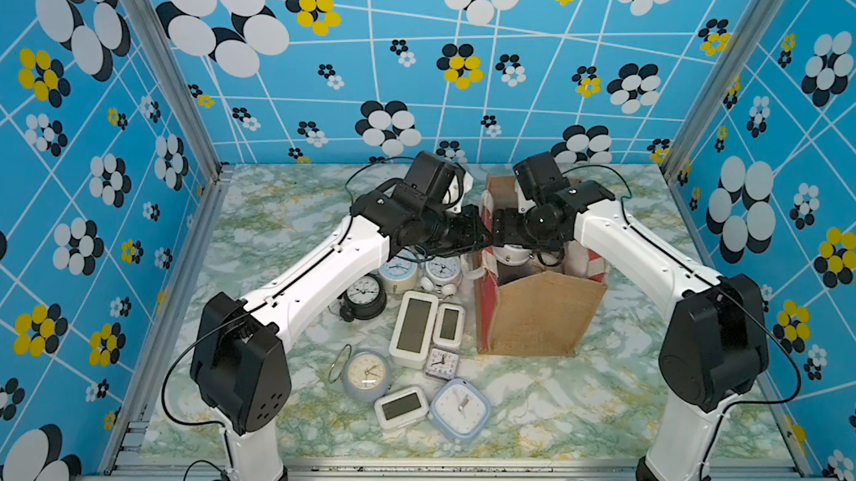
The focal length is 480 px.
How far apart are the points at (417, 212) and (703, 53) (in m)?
0.792
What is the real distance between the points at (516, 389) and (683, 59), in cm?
77.5
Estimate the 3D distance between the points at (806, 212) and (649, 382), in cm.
40.7
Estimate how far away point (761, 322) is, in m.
0.503
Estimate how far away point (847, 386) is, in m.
0.759
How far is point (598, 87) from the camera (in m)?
1.091
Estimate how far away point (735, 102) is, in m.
1.024
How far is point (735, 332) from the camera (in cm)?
52.7
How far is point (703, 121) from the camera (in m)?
1.103
